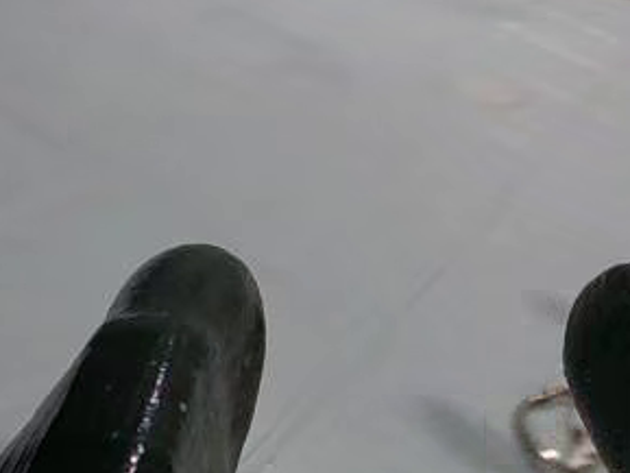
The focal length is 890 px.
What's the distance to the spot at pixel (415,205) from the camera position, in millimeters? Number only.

360

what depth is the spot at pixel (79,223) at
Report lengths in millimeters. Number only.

290

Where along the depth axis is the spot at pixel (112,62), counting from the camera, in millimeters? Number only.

424

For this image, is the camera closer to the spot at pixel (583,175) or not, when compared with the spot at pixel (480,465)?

No.

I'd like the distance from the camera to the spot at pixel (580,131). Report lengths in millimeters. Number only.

498

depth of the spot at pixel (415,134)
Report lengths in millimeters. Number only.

433

